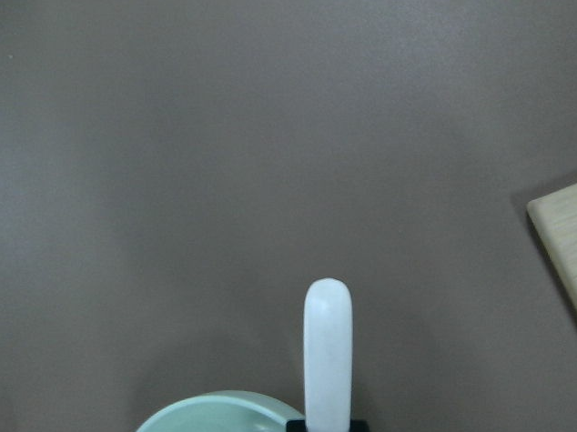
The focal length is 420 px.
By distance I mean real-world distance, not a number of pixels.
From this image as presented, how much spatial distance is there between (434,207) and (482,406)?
4.36 inches

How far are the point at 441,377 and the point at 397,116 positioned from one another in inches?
5.94

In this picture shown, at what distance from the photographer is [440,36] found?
0.244m

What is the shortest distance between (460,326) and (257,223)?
134 mm

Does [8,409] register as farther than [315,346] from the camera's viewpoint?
Yes

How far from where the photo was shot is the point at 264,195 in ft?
0.889

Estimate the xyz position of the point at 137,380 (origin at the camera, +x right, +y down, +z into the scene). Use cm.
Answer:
(-10.4, 11.4, 29.1)

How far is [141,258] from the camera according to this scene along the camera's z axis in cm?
29.5

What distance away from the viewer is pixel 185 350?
28.1cm

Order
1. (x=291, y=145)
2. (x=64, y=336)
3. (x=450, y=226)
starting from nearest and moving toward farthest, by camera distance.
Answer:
(x=450, y=226)
(x=291, y=145)
(x=64, y=336)

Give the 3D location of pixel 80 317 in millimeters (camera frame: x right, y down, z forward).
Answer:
(-152, 74, 308)

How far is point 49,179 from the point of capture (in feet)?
1.060

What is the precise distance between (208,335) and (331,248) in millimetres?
100

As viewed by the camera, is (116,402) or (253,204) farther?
(116,402)

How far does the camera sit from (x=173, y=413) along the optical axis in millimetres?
222

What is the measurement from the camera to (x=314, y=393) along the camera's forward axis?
0.470ft

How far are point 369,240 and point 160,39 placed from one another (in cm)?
20.4

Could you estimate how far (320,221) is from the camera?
0.849ft

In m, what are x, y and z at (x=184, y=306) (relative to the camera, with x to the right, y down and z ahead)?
(-0.070, 0.061, 0.283)

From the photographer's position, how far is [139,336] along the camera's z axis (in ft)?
0.959

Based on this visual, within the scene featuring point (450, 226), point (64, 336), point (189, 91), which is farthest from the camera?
point (64, 336)

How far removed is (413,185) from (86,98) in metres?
0.247

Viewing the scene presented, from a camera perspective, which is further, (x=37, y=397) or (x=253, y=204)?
(x=37, y=397)
